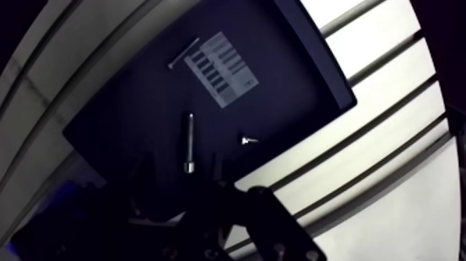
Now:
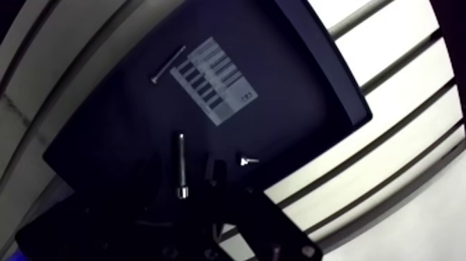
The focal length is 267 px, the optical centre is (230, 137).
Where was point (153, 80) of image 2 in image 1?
[169, 66]
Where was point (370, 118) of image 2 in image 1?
[355, 103]
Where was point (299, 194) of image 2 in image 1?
[293, 175]
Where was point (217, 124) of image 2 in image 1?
[222, 106]
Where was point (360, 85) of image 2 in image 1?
[348, 77]
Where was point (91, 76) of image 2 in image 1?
[112, 62]
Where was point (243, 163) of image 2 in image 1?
[243, 142]
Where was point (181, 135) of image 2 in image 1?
[191, 115]
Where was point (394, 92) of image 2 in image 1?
[379, 85]
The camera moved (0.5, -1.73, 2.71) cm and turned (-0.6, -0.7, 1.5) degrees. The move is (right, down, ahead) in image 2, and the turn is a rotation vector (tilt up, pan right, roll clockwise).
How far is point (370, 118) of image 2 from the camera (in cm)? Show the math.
In image 1: (355, 103)
Lens distortion: too large to triangulate
Estimated depth ≈ 15.6 cm
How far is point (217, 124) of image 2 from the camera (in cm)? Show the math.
In image 1: (222, 106)
Lens distortion: small
Without the rotation = (222, 106) rotated by (0.6, 0.7, -1.5) degrees = (224, 103)
Parallax in y = 103 − 124 = -21 px
Pixels from centre = 103 − 137 = -34 px
Depth = (focal length × move down − pixels from centre × move ahead) ÷ parallax = (267 × (-1.73) − (-34) × 2.71) ÷ (-21) = (-461.91 − (-92.14)) ÷ (-21) = -369.77 ÷ (-21) = 17.6 cm
